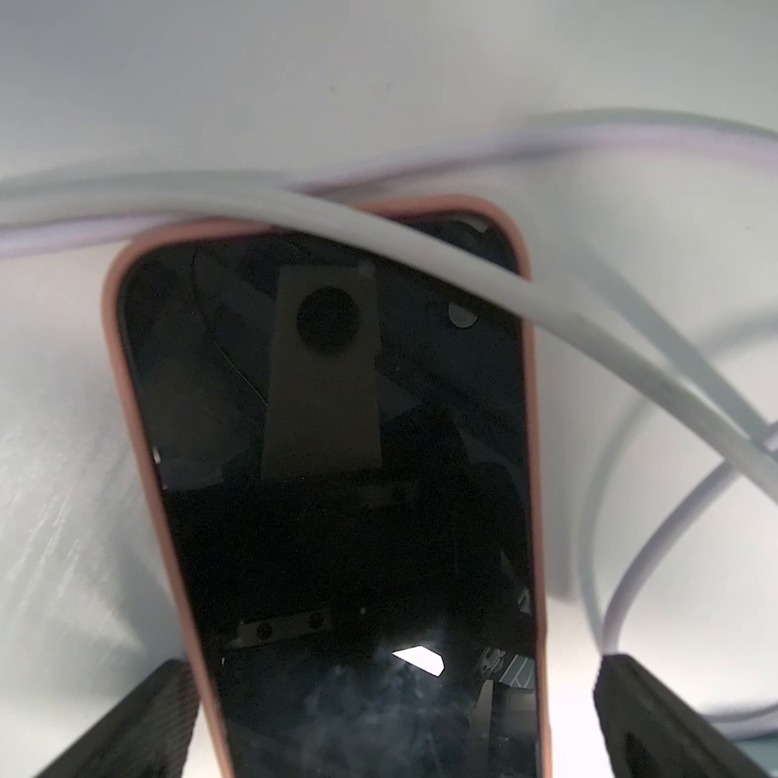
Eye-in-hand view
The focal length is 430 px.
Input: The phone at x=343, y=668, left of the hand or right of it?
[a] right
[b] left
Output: [b] left
